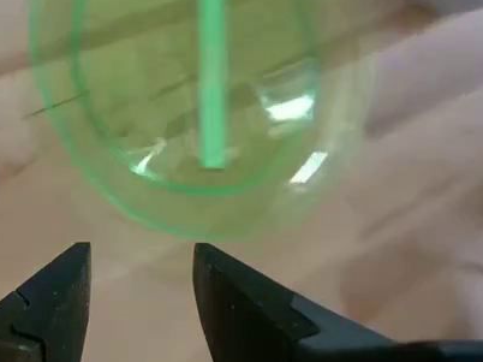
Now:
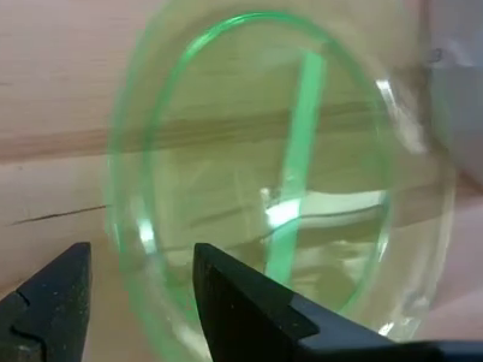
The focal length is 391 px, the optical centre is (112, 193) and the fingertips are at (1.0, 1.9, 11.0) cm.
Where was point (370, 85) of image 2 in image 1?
out of view
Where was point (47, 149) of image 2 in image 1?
[26, 64]
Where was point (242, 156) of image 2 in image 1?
[167, 38]
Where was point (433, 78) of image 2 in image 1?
out of view
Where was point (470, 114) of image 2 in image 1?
out of view
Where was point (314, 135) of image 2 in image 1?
[226, 8]
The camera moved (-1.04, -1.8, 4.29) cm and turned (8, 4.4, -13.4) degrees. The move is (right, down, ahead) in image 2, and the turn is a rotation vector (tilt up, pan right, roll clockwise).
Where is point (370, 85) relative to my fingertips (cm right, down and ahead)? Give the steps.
Match in image 1: out of view, so can't triangulate
Estimated depth ≈ 15.5 cm
Right of the camera ≈ 10.4 cm
Down from the camera ≈ -4.3 cm
From the fingertips = (right, down, depth) − fingertips = (10.4, -4.3, 15.5) − (1.0, 1.9, 11.0) = (9.4, -6.2, 4.5) cm
Between the fingers? no
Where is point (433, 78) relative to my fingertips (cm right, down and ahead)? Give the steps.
Match in image 1: out of view, so can't triangulate
Estimated depth ≈ 17.1 cm
Right of the camera ≈ 14.3 cm
Down from the camera ≈ -5.1 cm
From the fingertips = (right, down, depth) − fingertips = (14.3, -5.1, 17.1) − (1.0, 1.9, 11.0) = (13.3, -7.0, 6.1) cm
Between the fingers? no
